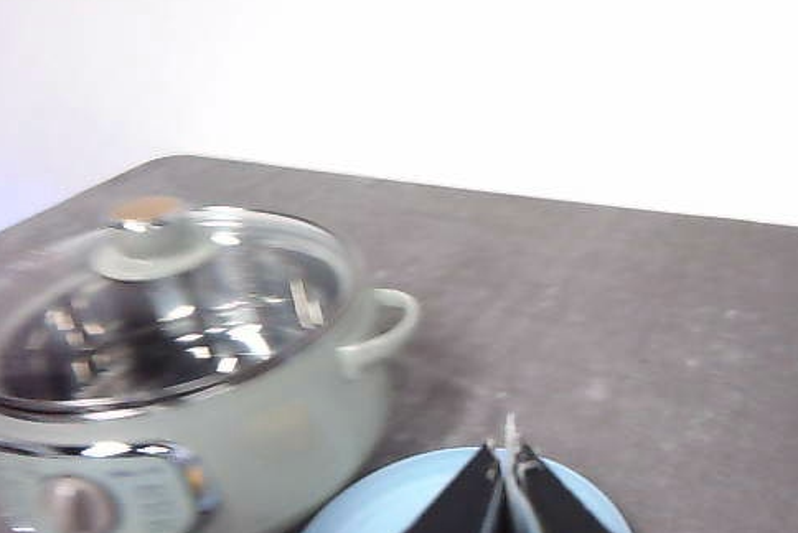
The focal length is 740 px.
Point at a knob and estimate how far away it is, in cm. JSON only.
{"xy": [76, 504], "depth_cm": 37.2}
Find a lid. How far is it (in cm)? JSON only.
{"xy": [168, 302], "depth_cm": 52.5}
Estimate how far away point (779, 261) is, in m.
0.716
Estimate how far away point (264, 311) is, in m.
0.540
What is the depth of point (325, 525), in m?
0.446
